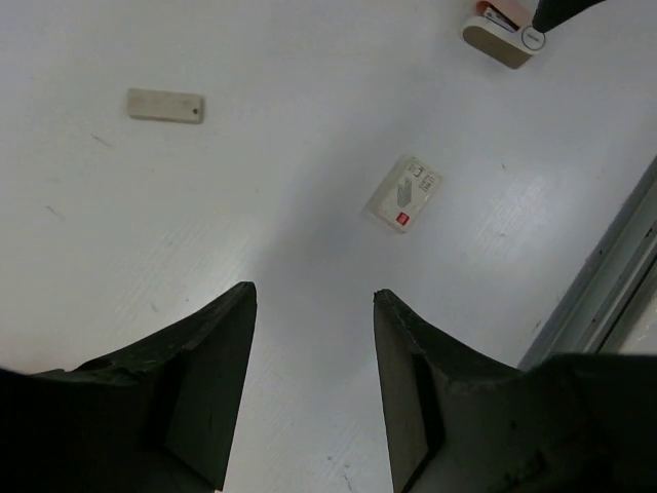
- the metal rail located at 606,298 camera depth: 13.9 inches
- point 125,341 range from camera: 12.1 inches
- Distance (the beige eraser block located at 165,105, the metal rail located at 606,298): 15.9 inches
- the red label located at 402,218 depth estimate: 12.5 inches
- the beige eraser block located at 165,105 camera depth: 12.0 inches
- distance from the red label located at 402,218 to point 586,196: 6.8 inches
